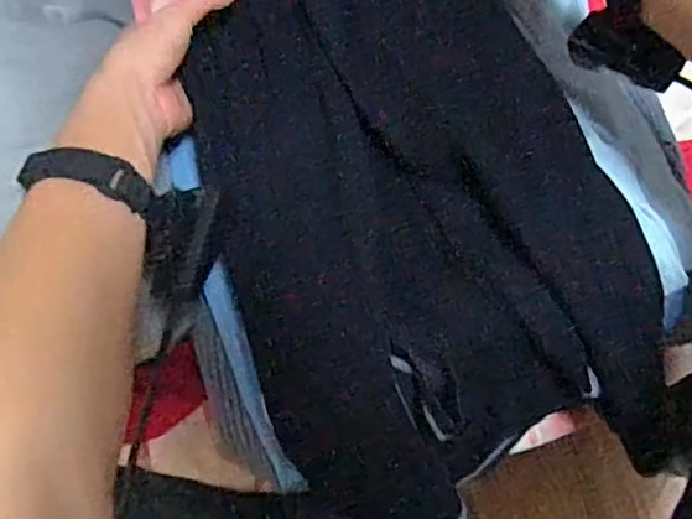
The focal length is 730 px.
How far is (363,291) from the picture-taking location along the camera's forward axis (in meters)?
0.570

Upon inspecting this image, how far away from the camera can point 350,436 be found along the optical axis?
1.903 ft

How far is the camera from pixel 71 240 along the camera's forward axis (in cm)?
37.2

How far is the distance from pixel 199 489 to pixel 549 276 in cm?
31.3

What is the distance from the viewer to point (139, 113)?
0.456m

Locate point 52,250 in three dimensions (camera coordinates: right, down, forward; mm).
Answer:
(-138, -5, 365)

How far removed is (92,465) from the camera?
1.059 ft

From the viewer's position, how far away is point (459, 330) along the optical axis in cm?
55.9

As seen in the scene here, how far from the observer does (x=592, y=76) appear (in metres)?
0.524

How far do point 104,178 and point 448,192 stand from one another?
24.8 cm

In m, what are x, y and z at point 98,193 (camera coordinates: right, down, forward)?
(-0.129, -0.036, 0.401)

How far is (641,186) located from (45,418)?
0.381 meters

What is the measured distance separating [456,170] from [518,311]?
0.383ft

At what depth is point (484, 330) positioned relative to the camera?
55.5 centimetres

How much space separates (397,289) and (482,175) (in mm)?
111

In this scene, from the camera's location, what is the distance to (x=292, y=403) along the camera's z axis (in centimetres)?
57.9

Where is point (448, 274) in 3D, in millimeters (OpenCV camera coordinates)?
(82, 10, 555)
